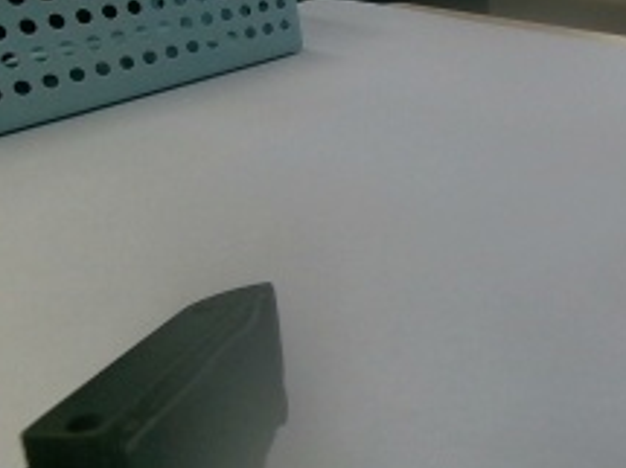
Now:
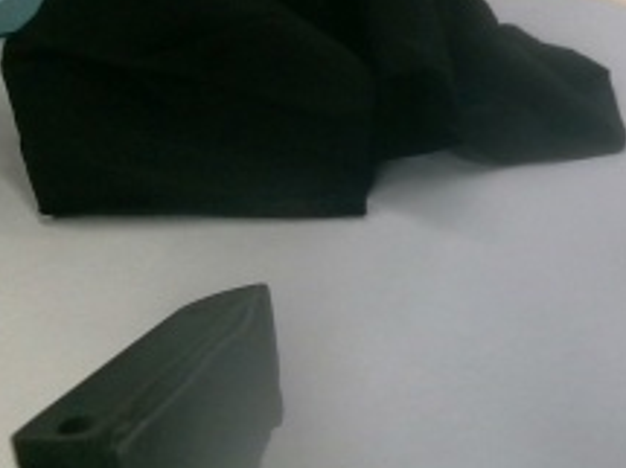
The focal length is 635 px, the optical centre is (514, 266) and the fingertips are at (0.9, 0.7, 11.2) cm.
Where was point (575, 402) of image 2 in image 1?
[568, 411]
